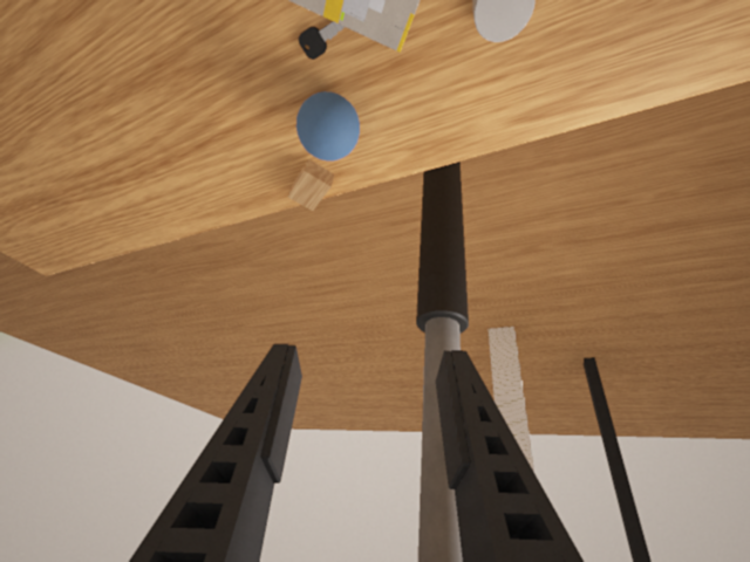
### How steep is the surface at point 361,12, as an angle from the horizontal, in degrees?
0

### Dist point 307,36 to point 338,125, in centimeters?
7

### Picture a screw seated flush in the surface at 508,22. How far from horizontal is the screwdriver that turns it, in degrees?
90

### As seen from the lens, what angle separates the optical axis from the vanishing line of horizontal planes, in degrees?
35

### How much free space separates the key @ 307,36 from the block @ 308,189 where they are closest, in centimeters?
10

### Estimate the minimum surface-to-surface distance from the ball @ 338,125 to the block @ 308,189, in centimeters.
4

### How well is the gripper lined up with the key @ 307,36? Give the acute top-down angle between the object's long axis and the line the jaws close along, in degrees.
31

